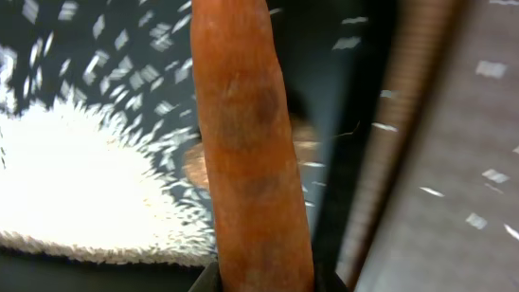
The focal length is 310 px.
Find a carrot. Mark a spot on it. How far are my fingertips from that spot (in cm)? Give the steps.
Where the fingertips would meet: at (271, 279), depth ≈ 9.5 cm
Carrot: at (266, 269), depth ≈ 8.0 cm
Forward = object depth − fingertip depth = 8.0 − 9.5 = -1.5 cm
Right of the fingertips ≈ -0.1 cm
Down from the fingertips ≈ -0.8 cm
Total distance = √(forward² + right² + down²) = √((-1.5)² + (-0.1)² + (-0.8)²) = 1.7 cm
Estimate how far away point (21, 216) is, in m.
0.18
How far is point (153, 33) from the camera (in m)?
0.15
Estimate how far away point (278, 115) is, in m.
0.09
